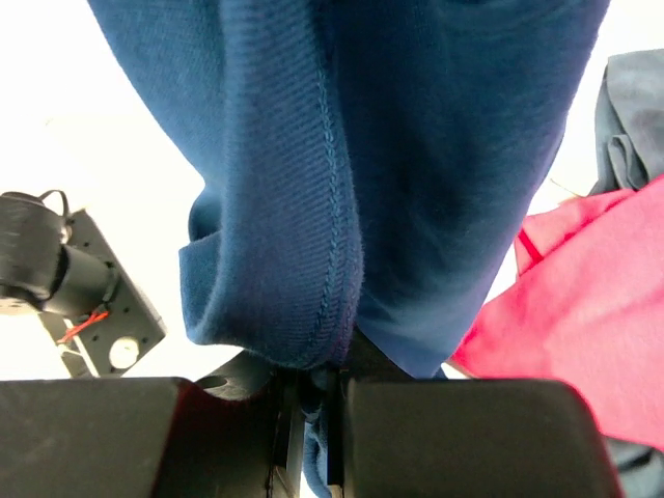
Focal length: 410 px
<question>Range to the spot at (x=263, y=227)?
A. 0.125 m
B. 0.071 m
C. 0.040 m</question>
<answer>B</answer>
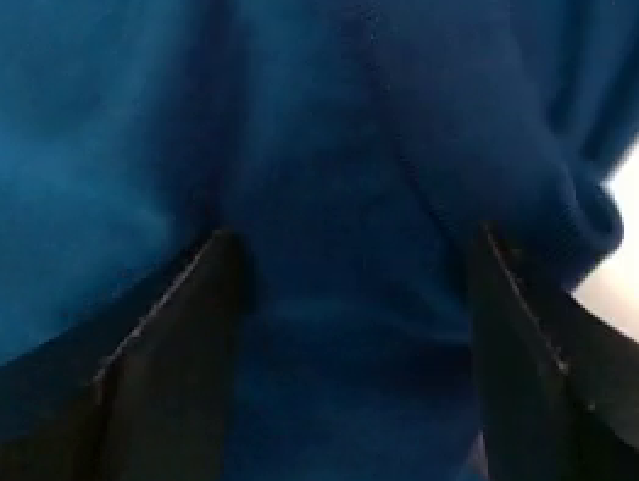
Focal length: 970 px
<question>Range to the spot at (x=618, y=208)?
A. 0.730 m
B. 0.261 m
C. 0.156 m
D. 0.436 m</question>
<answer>C</answer>
